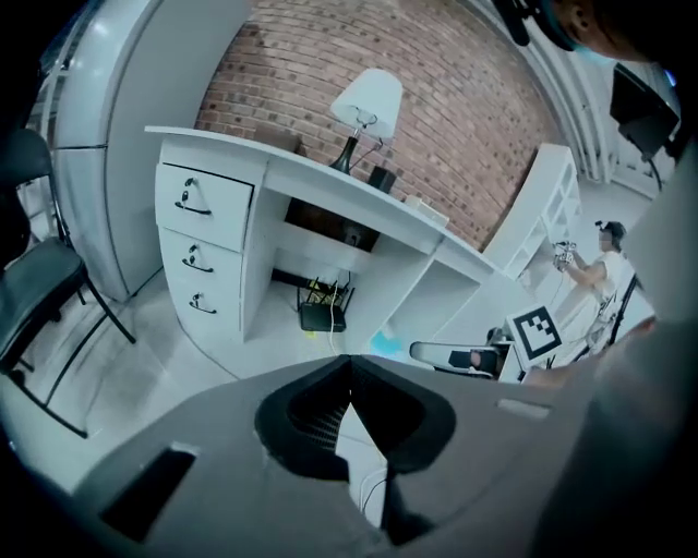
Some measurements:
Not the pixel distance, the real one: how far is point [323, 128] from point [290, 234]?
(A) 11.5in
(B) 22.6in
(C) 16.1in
B
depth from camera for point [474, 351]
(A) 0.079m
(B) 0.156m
B
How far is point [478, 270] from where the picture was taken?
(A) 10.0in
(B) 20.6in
B
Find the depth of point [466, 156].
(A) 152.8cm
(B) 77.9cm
B
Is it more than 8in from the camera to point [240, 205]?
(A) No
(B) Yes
B
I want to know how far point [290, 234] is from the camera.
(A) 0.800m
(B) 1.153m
A
